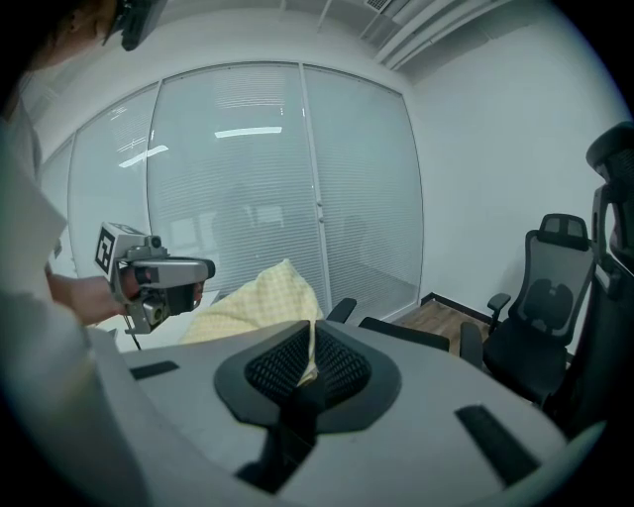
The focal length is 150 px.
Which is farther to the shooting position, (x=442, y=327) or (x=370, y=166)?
(x=442, y=327)

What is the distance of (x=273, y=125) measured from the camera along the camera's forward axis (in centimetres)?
77.5

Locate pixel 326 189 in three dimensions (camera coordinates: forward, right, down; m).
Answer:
(0.950, 0.065, -0.406)

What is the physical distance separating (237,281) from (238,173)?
0.658 metres

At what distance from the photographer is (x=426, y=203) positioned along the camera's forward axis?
4.083 ft

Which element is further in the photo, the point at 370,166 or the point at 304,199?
the point at 370,166

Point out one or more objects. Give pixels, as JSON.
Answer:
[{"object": "glass wall", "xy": [248, 197]}]

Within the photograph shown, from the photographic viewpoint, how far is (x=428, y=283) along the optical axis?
4.720ft

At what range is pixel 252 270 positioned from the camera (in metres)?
0.884

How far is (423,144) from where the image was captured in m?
1.119

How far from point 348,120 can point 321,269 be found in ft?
3.760

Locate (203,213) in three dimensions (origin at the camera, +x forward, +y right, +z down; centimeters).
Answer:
(74.4, -66.3, -21.9)

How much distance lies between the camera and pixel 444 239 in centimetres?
119.9

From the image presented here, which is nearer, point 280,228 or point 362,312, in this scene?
point 280,228

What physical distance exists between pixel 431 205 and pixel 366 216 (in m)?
0.786

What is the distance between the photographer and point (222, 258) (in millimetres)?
818

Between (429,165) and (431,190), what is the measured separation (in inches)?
9.90

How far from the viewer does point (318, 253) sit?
39.43 inches
